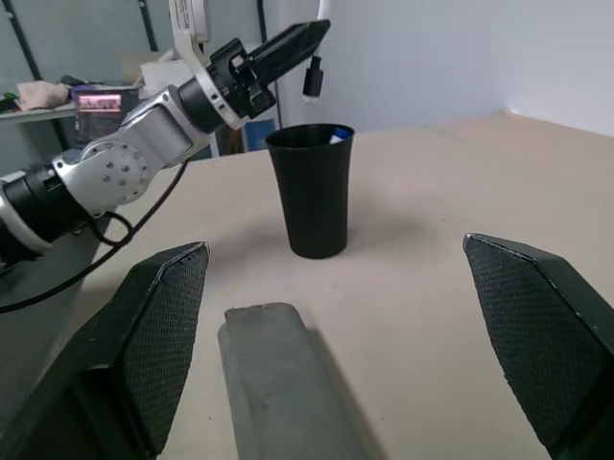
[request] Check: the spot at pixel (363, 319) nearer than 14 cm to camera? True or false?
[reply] False
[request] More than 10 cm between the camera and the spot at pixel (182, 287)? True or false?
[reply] False
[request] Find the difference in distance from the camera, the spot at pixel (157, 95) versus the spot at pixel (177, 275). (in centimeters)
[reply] 24.7
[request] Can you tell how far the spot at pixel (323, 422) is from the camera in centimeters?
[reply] 19.8
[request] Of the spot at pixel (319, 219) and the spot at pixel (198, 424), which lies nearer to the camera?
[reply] spot at pixel (198, 424)
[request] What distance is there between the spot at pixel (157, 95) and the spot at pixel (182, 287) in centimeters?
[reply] 29.4
